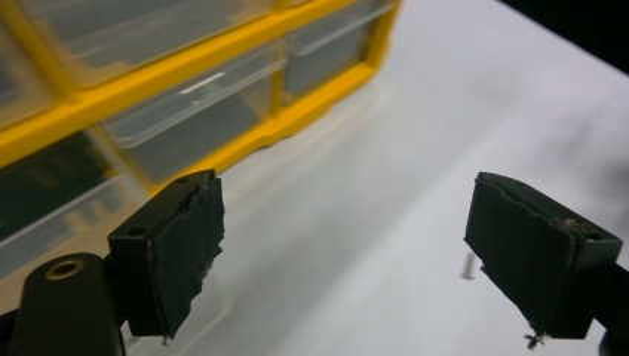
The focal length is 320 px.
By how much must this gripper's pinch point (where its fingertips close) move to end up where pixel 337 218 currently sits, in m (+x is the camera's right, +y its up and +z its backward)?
(0.009, -0.025, -0.149)

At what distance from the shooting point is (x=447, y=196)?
0.948ft

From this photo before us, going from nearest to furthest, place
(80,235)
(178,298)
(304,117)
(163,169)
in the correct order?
(178,298)
(80,235)
(163,169)
(304,117)

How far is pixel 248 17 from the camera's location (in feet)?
0.601

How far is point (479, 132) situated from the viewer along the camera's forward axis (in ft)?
1.099

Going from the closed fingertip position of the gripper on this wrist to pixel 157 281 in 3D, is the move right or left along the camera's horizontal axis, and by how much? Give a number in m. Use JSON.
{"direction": "left", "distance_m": 0.042}

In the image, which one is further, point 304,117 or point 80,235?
point 304,117

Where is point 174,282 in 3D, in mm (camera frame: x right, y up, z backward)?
(-31, -23, -71)

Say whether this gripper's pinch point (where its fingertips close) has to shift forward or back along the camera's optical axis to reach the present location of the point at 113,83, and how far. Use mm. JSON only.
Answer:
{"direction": "forward", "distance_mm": 35}

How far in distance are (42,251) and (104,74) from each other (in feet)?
0.280

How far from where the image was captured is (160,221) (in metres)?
0.069

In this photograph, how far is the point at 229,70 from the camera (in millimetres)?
185

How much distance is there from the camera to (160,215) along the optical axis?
7.2 cm

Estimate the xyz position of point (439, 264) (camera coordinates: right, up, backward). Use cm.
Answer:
(10.0, -6.9, -25.6)

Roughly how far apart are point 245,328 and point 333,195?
0.121 meters

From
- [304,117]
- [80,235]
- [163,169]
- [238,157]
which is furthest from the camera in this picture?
[304,117]

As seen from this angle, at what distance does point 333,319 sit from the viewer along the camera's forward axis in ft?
0.733

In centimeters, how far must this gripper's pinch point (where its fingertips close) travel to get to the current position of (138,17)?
12.0

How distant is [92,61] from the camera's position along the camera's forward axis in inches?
5.42

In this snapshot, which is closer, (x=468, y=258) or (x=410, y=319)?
(x=410, y=319)

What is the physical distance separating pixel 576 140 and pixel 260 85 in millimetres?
349

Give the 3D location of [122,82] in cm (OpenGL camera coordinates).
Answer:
(-9.0, 4.5, -15.1)

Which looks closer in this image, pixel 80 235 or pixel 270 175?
pixel 80 235

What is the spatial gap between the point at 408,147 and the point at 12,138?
0.921 feet

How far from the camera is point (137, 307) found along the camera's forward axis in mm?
67

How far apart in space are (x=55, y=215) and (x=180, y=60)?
91mm

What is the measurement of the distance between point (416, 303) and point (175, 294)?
20.8cm
